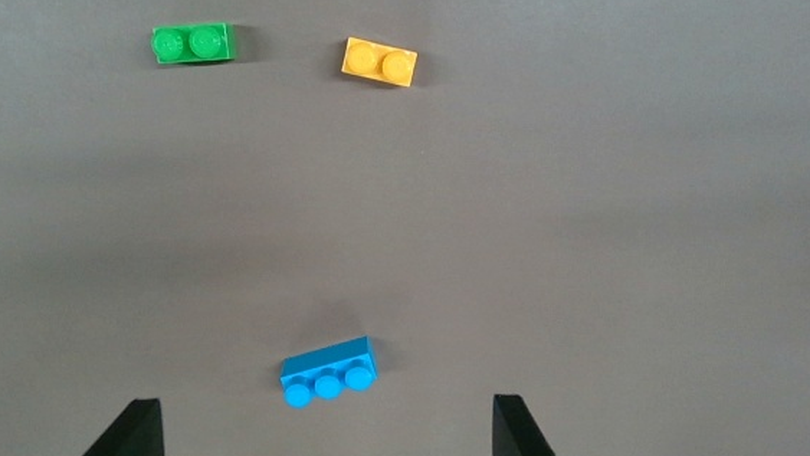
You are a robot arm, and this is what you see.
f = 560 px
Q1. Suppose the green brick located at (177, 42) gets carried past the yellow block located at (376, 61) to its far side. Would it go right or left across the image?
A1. Right.

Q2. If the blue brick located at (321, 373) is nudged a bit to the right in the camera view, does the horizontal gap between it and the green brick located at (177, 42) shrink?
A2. No.

